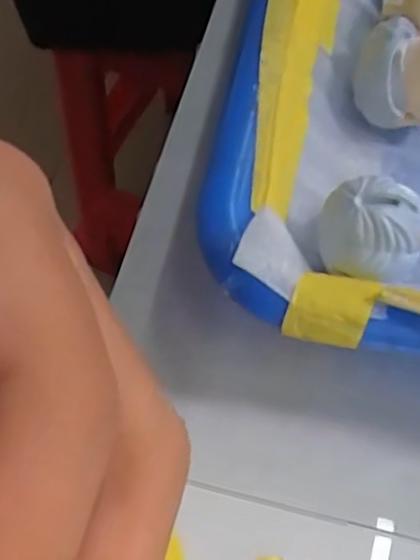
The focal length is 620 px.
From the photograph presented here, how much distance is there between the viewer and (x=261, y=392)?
14.0 centimetres

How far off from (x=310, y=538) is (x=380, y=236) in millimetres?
66

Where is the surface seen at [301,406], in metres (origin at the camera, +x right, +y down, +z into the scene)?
(0.021, 0.029, 0.138)

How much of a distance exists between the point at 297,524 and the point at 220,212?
0.069m

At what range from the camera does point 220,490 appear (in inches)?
5.20

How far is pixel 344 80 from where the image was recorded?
6.55 inches

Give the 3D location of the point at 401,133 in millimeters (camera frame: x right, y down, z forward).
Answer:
(50, -38, 167)

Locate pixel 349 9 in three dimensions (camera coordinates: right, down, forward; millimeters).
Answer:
(37, -70, 173)

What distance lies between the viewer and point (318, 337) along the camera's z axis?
0.394 ft

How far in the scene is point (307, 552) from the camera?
0.126 metres

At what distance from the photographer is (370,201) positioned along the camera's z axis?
0.429 ft

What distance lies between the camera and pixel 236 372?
13.8cm

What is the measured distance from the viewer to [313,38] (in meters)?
0.159

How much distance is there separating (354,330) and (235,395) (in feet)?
0.121

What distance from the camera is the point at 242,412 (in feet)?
0.465

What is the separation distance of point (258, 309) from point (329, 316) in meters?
0.014

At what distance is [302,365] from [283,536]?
0.123 ft
